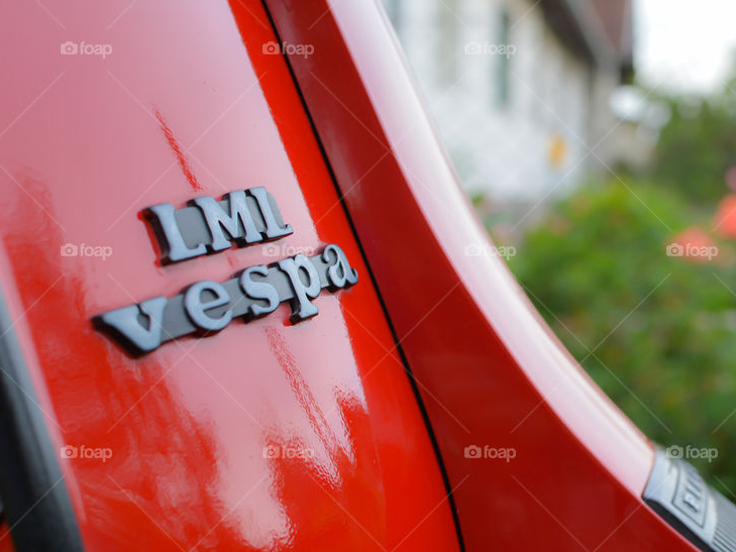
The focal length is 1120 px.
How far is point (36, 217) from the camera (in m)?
0.38
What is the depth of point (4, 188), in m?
0.37
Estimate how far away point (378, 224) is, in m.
0.45
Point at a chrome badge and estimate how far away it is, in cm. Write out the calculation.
Position in the image: (233, 292)
Opposite edges: (94, 318), (336, 245)
Size in the image = √((336 − 94)² + (318 − 245)²) = 253 px
Actual size ≈ 9.0 cm
Depth = focal length × actual size ÷ size in the image = 1120 × 9.0 ÷ 253 = 39.8 cm
